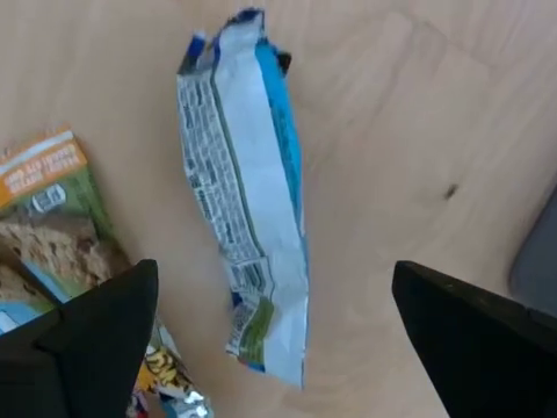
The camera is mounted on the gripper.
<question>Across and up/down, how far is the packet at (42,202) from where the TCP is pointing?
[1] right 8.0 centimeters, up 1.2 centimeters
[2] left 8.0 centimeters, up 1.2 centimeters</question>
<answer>2</answer>
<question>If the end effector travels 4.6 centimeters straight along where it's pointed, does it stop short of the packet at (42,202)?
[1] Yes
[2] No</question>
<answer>2</answer>
